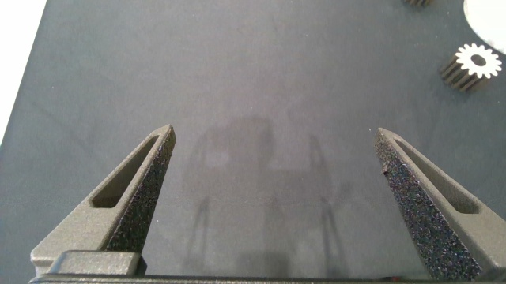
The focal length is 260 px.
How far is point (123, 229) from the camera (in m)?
0.075
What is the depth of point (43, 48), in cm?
29.6
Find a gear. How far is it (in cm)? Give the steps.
Location: (473, 66)
Endpoints: (454, 54), (486, 81)
Span in the image = sqrt((486 - 454)^2 + (81 - 54)^2) = 42 px
Real span ≈ 4.0 cm
Depth = focal length * real span / span in the image = 260 * 4.0 / 42 = 24.8 cm
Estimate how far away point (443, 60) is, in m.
0.288
